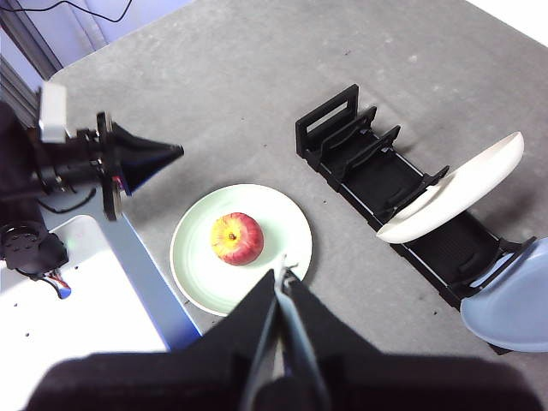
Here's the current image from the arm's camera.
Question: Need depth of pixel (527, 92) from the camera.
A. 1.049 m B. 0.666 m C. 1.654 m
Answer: B. 0.666 m

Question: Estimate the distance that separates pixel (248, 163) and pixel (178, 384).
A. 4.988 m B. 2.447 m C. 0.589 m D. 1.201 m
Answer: C. 0.589 m

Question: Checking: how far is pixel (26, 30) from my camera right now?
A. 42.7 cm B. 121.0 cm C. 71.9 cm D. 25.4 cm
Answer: B. 121.0 cm

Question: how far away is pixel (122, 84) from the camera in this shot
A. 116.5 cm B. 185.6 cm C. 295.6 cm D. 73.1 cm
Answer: D. 73.1 cm

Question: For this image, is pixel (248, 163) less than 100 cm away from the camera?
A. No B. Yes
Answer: B. Yes

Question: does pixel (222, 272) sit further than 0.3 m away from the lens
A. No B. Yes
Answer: B. Yes

